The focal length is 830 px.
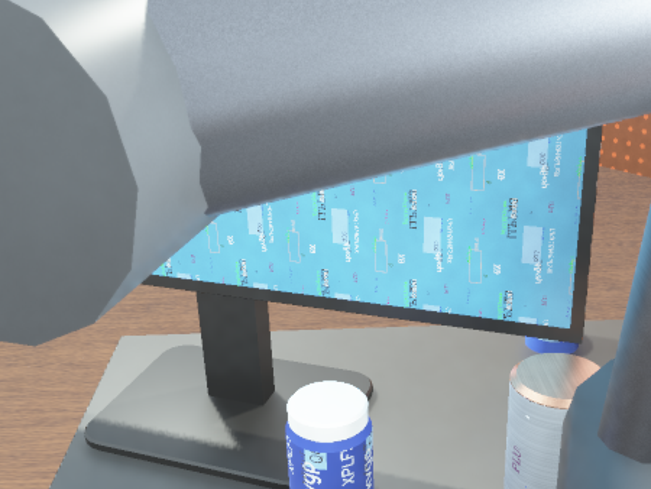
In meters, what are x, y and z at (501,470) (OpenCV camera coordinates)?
(0.138, 0.178, 0.653)

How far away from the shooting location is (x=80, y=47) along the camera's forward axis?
20.7 centimetres

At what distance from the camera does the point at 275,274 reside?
662 millimetres

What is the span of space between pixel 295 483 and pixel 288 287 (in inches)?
6.28

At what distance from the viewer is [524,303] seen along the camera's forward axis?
0.595 meters

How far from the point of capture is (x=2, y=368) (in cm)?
205.6

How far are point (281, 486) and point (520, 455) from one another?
0.618 ft

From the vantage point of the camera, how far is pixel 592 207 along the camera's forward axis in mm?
552

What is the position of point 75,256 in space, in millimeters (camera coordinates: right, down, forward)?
(-68, 3, 227)

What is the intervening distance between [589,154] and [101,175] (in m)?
0.399

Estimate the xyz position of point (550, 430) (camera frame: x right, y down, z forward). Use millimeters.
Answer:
(144, 119, 534)

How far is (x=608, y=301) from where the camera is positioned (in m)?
2.241

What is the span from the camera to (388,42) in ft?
0.782

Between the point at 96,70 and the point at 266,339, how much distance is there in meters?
0.532

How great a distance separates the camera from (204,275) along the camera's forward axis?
687 mm

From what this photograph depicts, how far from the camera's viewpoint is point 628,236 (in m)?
2.640
